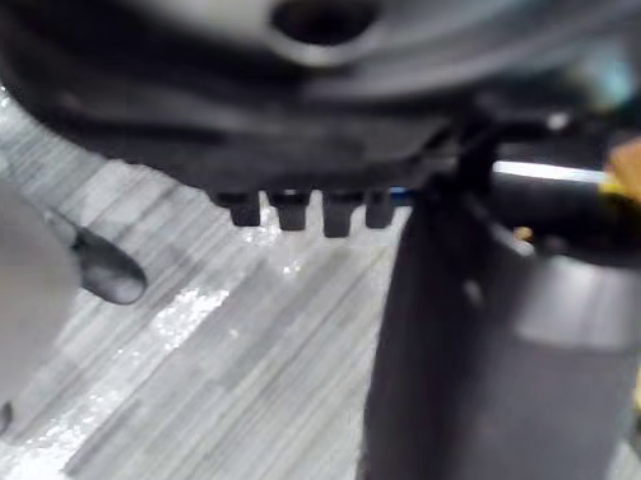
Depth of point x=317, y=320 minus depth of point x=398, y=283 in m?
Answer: 0.575 meters
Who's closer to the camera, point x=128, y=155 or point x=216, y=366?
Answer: point x=128, y=155
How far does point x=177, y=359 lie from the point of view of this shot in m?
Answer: 0.574 meters
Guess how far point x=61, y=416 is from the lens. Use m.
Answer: 0.525 meters
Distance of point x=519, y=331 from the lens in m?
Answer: 0.045 meters
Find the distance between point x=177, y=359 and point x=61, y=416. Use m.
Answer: 0.176 meters
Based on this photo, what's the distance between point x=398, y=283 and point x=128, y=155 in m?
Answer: 0.047 meters
